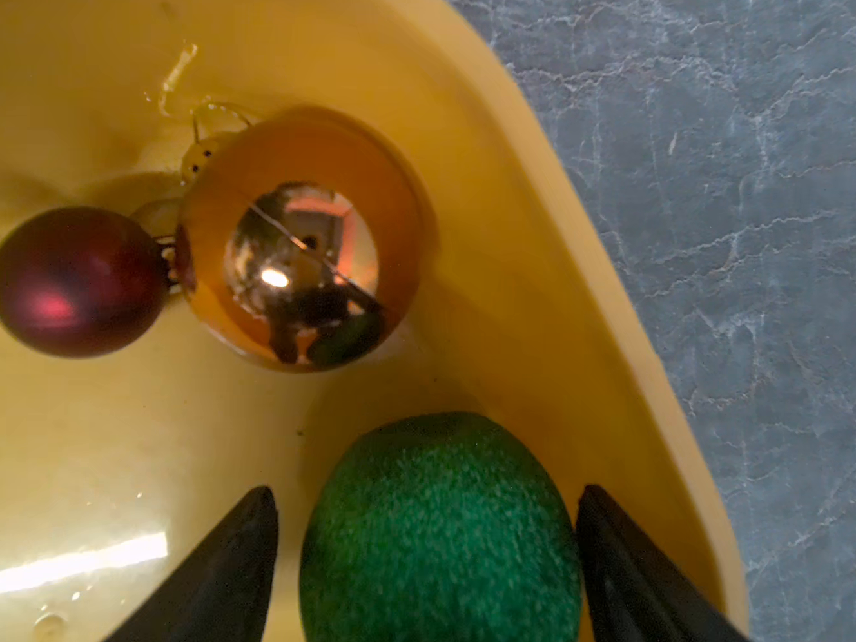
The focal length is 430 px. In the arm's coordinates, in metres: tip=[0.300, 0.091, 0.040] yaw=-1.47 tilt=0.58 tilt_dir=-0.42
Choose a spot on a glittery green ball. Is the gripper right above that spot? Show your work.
Glittery green ball: at (441, 567)
Going straight down, the gripper lands at: (432, 521)
Offset right in the image ~ -0.004 m
Offset up in the image ~ 0.002 m
Image right, in the arm's axes = (cos(yaw), sin(yaw)) = (cos(-1.47), sin(-1.47)) = (0.101, -0.995)
Image up, in the arm's axes = (-sin(yaw), cos(yaw)) = (0.995, 0.101)
Move = offset right * image right + offset up * image up = -0.004 * (0.101, -0.995) + 0.002 * (0.995, 0.101) = (0.002, 0.004) m
New position = tip + move = (0.300, 0.091) + (0.002, 0.004) = (0.302, 0.095) m
Length of the move = sqrt(0.002**2 + 0.004**2) = 0.004 m
Lined up (within 0.02 m)? 0.004 < 0.02, so yes
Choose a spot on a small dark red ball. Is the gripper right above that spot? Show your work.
Small dark red ball: at (76, 272)
Going straight down, the gripper lands at: (432, 521)
Offset right in the image ~ -0.067 m
Offset up in the image ~ 0.050 m
Image right, in the arm's axes = (cos(yaw), sin(yaw)) = (cos(-1.47), sin(-1.47)) = (0.101, -0.995)
Image up, in the arm's axes = (-sin(yaw), cos(yaw)) = (0.995, 0.101)
Move = offset right * image right + offset up * image up = -0.067 * (0.101, -0.995) + 0.050 * (0.995, 0.101) = (0.043, 0.072) m
New position = tip + move = (0.300, 0.091) + (0.043, 0.072) = (0.343, 0.163) m
Length of the move = sqrt(0.043**2 + 0.072**2) = 0.084 m
Lined up (within 0.02 m)? 0.084 >= 0.02, so no
